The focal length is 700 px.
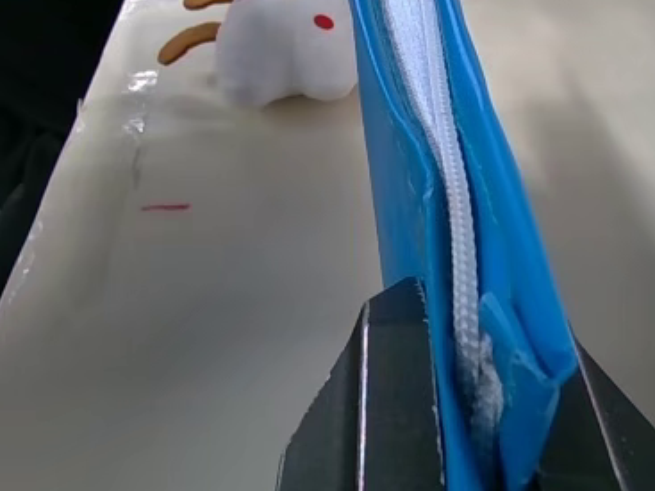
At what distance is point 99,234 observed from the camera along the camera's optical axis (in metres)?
0.233

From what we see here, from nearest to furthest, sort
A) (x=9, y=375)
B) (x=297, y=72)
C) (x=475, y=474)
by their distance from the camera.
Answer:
1. (x=475, y=474)
2. (x=9, y=375)
3. (x=297, y=72)

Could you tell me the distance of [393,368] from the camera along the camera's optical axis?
0.071m

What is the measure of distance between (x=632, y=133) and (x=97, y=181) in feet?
0.621

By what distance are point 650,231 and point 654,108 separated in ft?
0.227

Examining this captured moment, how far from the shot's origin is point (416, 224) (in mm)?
90

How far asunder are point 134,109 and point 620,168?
0.617ft

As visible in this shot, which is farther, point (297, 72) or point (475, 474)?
point (297, 72)

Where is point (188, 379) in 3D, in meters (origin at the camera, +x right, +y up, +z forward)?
(-0.035, -0.034, 0.182)

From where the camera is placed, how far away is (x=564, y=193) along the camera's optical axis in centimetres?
21.6

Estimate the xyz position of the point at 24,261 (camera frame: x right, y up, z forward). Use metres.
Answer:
(-0.096, -0.005, 0.228)

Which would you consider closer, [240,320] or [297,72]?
[240,320]

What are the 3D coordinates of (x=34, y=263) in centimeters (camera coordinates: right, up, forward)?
(-9.2, -0.6, 22.6)

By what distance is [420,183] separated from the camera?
0.294ft

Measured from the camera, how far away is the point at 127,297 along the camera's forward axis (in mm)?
209

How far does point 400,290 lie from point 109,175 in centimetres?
19.6

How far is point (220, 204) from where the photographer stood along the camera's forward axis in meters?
0.237

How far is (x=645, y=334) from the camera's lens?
0.564 feet

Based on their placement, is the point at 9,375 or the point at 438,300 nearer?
the point at 438,300

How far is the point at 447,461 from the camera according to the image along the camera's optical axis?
0.207 feet

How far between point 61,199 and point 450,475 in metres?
0.217

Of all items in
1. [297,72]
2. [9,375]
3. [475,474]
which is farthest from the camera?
[297,72]
